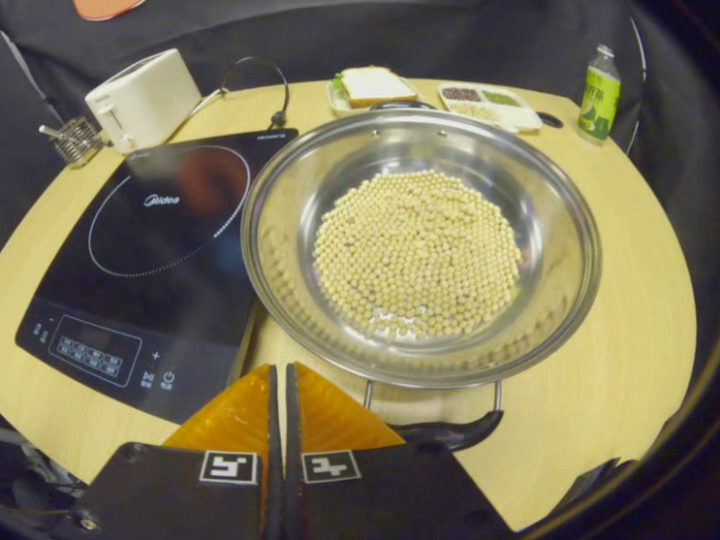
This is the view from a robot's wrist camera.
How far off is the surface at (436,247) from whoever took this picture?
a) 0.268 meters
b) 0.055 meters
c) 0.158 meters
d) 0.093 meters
a) 0.268 meters
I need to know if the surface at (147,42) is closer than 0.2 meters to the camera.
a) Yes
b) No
b) No
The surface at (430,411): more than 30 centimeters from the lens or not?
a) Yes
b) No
b) No
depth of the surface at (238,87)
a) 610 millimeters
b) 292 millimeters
a) 610 millimeters
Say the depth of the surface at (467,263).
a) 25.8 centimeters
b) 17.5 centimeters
a) 25.8 centimeters
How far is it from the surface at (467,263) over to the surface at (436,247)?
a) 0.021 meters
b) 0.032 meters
b) 0.032 meters
